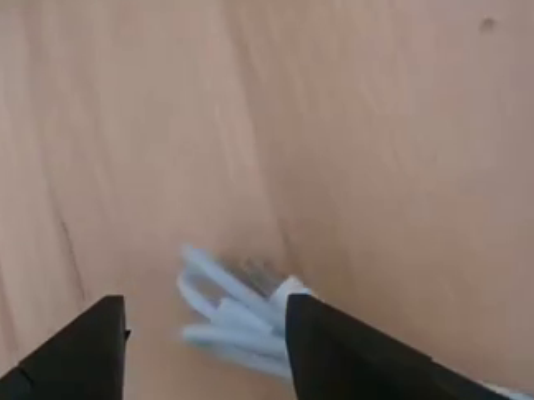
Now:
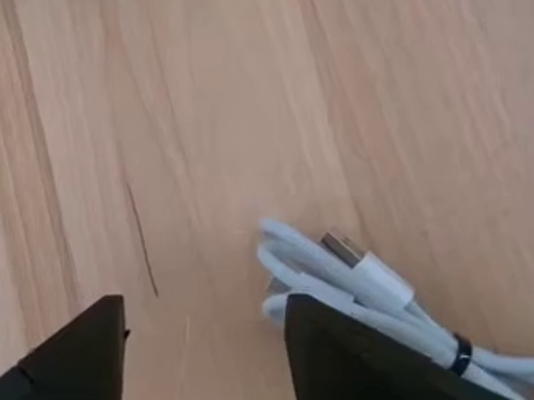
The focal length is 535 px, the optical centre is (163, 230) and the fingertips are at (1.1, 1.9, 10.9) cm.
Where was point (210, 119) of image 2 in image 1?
[135, 135]
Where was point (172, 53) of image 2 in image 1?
[97, 68]
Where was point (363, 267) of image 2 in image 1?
[279, 296]
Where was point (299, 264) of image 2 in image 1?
[216, 295]
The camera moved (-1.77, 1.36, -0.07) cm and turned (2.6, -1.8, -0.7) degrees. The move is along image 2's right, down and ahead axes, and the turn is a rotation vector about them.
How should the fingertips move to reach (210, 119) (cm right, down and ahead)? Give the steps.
Same point in image 1: (135, 135)
Lens distortion: small
With the camera's turn undone = (135, 135) rotated by (-2.6, 1.8, 0.7) degrees = (153, 160)
Parallax in x = 153 - 210 = -57 px
Pixels from centre = 153 - 163 = -10 px
Depth = (focal length * move right - pixels from centre * move ahead) / parallax = (535 * (-1.77) - (-10) * (-0.07)) / (-57) = (-946.95 - 0.7) / (-57) = -947.65 / (-57) = 16.6 cm
Right of the camera = (x - centre x) * depth / focal length = (210 - 163) * 16.6 / 535 = 1.5 cm
Down from the camera = (y - centre y) * depth / focal length = (119 - 230) * 16.6 / 535 = -3.4 cm
Offset = (right, down, depth) - fingertips = (1.5, -3.4, 16.6) - (1.1, 1.9, 10.9) = (0.4, -5.3, 5.7) cm
Is that point where the fingertips would close? no
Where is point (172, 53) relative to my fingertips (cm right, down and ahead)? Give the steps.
Same point in image 1: (97, 68)
Lens distortion: small
With the camera's turn undone = (97, 68) rotated by (-2.6, 1.8, 0.7) degrees = (117, 94)
Parallax in x = 117 - 172 = -55 px
Pixels from centre = 117 - 163 = -46 px
Depth = (focal length * move right - pixels from centre * move ahead) / parallax = (535 * (-1.77) - (-46) * (-0.07)) / (-55) = (-946.95 - 3.22) / (-55) = -950.17 / (-55) = 17.3 cm
Right of the camera = (x - centre x) * depth / focal length = (172 - 163) * 17.3 / 535 = 0.3 cm
Down from the camera = (y - centre y) * depth / focal length = (53 - 230) * 17.3 / 535 = -5.7 cm
Offset = (right, down, depth) - fingertips = (0.3, -5.7, 17.3) - (1.1, 1.9, 10.9) = (-0.8, -7.6, 6.4) cm
Is that point where the fingertips would close? no
